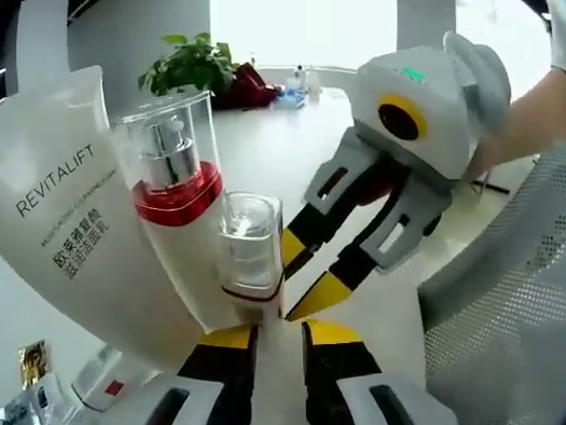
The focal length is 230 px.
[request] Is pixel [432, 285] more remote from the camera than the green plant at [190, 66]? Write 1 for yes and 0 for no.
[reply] 0
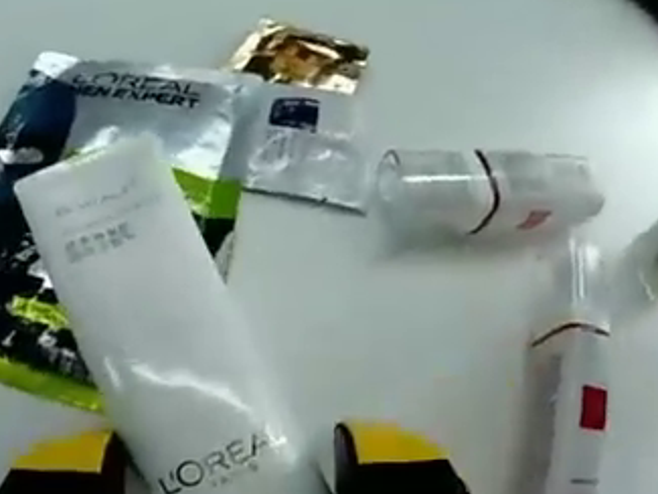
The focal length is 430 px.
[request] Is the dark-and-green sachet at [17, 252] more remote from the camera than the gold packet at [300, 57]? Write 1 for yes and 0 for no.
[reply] 0
